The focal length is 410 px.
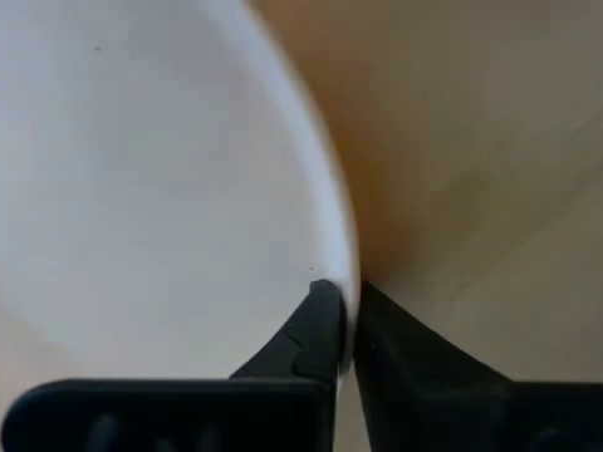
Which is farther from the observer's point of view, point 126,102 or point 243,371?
point 126,102

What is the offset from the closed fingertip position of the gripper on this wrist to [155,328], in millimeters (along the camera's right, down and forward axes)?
(-58, 11, 17)

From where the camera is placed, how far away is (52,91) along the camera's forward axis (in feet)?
0.32

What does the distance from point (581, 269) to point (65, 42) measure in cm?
13.0

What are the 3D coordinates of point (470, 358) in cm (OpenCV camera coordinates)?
(2.7, 2.2, 6.5)

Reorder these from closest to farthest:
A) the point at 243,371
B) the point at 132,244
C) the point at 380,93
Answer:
the point at 243,371 < the point at 380,93 < the point at 132,244

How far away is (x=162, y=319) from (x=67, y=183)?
4.7 centimetres

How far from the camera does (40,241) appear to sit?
0.12 m

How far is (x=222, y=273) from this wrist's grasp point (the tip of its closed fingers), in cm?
3.5

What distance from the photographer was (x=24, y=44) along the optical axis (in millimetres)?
93

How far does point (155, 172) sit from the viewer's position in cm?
10.3

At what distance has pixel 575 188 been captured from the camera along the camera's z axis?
87 mm

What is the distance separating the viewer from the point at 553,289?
0.326 ft

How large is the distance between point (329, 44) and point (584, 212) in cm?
6.8

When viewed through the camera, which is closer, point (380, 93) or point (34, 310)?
point (380, 93)

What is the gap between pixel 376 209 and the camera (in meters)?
0.10

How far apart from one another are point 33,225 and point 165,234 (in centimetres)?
4.1

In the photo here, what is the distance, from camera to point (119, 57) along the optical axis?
3.55 inches

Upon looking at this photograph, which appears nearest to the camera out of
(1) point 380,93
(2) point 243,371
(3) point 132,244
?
(2) point 243,371

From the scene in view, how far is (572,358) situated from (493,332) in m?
0.02

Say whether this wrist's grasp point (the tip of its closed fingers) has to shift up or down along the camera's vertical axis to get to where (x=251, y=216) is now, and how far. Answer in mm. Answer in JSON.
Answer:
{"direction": "up", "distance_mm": 22}

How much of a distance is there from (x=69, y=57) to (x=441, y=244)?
97mm

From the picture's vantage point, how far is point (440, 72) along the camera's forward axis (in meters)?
0.08

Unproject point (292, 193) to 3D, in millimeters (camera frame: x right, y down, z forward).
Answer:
(-2, -7, 95)

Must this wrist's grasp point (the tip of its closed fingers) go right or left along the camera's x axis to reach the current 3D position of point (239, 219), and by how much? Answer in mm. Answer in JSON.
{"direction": "left", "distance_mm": 28}

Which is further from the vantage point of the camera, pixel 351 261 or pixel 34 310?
pixel 34 310

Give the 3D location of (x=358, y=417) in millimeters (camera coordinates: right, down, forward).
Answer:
(19, 64, 134)
